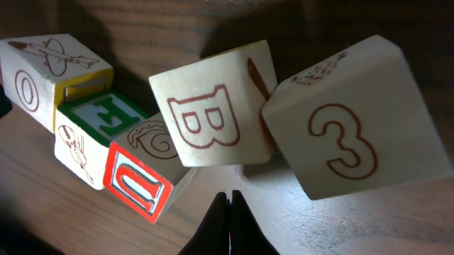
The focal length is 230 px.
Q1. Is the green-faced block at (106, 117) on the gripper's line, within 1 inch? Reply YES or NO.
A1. NO

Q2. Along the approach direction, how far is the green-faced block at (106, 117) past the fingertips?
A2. approx. 1.9 centimetres

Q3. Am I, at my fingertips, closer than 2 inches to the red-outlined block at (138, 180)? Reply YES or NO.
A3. YES

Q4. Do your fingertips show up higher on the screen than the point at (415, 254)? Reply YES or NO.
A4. YES

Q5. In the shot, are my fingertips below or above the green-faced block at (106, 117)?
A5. below

